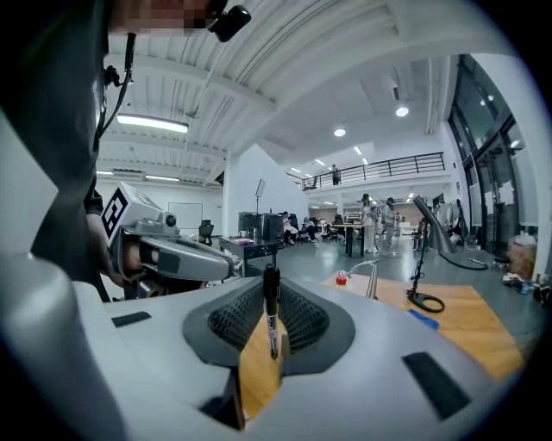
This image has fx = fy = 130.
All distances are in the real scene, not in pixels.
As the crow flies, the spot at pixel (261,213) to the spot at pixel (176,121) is nine feet.
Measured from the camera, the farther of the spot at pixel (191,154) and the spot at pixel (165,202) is the spot at pixel (165,202).
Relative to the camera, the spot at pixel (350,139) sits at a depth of fifteen feet.
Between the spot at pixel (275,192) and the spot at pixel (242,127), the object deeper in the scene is the spot at pixel (275,192).
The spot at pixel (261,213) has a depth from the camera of twelve feet.
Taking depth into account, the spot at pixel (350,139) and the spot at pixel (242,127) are sixteen feet apart.
